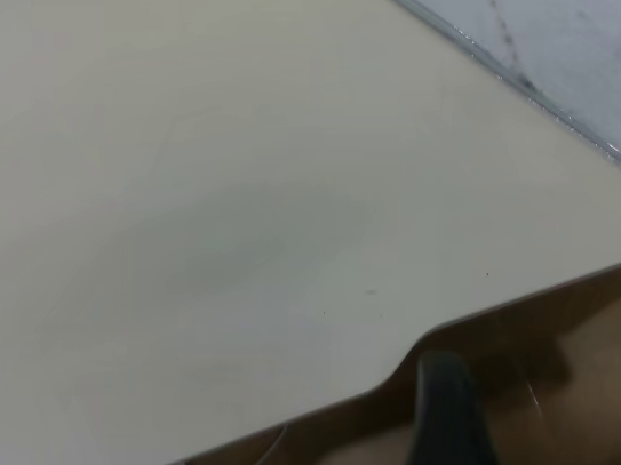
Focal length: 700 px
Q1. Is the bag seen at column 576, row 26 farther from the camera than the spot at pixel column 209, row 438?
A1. Yes

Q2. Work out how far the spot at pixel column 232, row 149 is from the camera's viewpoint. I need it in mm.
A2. About 504 mm

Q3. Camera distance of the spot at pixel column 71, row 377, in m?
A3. About 0.450 m

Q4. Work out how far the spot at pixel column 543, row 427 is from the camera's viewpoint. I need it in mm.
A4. About 1187 mm

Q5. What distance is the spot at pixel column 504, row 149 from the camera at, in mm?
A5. About 500 mm

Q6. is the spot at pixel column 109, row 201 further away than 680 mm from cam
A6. No

